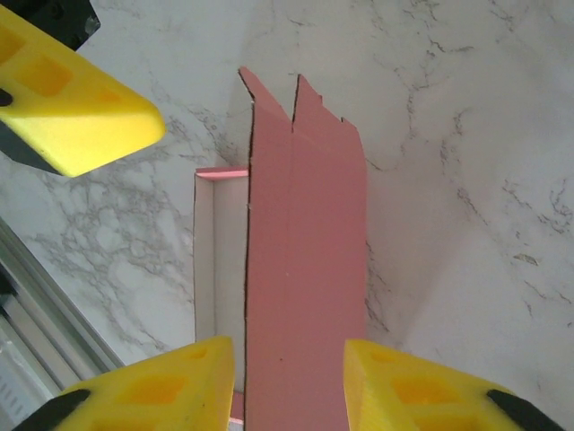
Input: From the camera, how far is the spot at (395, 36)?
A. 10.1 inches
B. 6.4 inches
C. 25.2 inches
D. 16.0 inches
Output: A
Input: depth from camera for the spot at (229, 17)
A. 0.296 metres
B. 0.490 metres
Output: A
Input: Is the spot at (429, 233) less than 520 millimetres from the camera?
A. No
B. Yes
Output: B
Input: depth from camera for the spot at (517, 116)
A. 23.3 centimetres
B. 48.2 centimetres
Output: A
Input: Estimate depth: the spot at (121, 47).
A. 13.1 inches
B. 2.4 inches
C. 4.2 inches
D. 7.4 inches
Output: A
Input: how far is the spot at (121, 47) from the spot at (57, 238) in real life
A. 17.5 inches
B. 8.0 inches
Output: B
